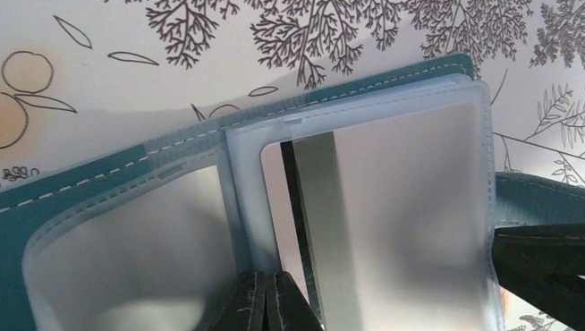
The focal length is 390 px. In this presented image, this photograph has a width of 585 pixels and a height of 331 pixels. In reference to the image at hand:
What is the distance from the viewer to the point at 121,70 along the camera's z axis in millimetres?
76

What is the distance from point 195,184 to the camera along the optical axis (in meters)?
0.085

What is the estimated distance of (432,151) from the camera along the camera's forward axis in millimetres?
100

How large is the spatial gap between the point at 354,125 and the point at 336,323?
1.99 inches

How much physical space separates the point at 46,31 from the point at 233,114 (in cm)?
4.1

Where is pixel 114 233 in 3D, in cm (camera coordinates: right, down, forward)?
(-3.6, 1.4, 7.7)

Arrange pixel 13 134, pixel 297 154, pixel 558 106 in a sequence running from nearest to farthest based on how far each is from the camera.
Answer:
pixel 13 134
pixel 297 154
pixel 558 106

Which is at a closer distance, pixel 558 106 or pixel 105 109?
pixel 105 109

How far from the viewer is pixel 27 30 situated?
67 millimetres

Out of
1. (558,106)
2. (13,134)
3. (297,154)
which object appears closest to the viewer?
(13,134)

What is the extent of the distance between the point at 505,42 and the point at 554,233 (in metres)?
0.069

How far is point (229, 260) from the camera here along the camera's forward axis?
0.299ft

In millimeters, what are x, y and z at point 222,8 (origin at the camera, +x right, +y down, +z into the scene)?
(-16, -35, 84)

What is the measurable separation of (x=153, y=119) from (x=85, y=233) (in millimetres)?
27

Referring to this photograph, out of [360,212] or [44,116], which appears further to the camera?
[360,212]

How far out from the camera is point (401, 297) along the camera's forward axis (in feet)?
0.348

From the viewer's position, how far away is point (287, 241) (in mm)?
93

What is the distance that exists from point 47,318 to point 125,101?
0.045 metres

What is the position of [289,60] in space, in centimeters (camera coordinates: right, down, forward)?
(-0.1, -2.6, 9.5)

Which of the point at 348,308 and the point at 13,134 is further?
the point at 348,308

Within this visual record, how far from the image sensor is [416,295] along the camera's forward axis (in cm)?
10.7

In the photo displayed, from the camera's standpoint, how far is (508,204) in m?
0.135
